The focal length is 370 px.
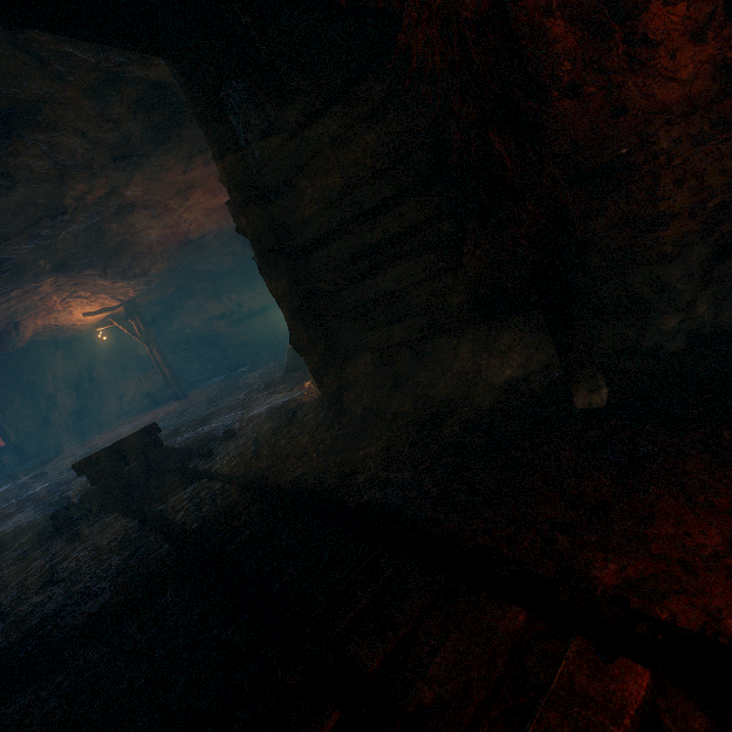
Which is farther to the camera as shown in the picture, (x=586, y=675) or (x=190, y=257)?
(x=190, y=257)

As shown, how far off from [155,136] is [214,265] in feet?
38.1

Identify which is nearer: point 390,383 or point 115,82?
point 390,383

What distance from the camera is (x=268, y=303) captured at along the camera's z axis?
71.0 feet

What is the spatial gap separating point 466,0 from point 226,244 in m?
14.7

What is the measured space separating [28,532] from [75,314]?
471 inches

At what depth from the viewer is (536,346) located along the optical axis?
3.85m

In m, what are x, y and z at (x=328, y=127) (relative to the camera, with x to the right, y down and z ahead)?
(-0.34, -2.20, 3.47)

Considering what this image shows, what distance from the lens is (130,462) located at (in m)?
5.63

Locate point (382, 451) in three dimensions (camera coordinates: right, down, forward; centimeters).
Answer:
(16, 83, 363)

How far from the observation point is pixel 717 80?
2318 millimetres

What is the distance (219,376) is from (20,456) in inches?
415

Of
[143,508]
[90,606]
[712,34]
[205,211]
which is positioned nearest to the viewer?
[712,34]

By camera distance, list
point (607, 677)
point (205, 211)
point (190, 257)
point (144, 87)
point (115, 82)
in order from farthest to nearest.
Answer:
point (190, 257)
point (205, 211)
point (144, 87)
point (115, 82)
point (607, 677)

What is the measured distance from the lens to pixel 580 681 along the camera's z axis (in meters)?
1.22

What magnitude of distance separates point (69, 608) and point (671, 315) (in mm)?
5412

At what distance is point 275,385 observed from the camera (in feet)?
31.3

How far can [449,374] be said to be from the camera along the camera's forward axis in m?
4.15

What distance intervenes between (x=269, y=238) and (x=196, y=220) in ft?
26.4

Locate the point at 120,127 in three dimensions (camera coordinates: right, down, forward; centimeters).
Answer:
(-360, -350, 554)

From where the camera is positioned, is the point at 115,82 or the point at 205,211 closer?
the point at 115,82

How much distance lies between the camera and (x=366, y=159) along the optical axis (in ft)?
12.0

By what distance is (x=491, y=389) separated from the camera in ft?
13.2
